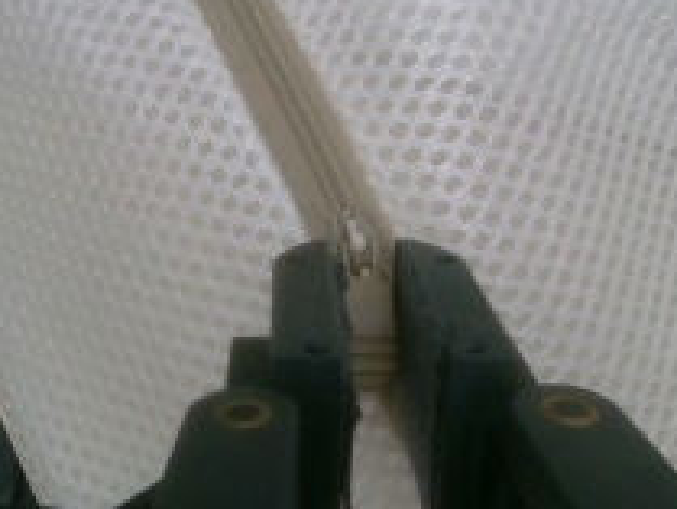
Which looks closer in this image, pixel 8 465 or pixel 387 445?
pixel 387 445

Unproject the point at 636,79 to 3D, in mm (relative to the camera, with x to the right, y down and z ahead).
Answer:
(63, -37, 152)

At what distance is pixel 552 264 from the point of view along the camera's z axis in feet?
0.40

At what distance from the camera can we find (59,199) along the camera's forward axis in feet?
0.38

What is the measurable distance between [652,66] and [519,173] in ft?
0.18

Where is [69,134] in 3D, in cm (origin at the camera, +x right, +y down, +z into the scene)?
(-4.5, -2.0, 11.5)

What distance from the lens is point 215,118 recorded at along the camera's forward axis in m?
0.11

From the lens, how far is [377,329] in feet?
0.31

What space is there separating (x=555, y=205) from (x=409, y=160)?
3.6cm

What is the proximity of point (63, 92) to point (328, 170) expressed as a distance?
0.158 ft

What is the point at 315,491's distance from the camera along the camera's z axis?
75 millimetres

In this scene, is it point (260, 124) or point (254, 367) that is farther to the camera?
point (260, 124)

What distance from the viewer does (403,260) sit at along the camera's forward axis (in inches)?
3.78

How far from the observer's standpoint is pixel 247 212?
0.335 feet

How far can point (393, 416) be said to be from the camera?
9.6 cm

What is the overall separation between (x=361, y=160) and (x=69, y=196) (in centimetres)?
4.9

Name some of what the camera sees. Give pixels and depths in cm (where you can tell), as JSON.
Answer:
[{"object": "zipper", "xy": [251, 40], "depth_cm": 11.8}, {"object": "mesh", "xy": [665, 105]}]

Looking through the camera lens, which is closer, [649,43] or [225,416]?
[225,416]
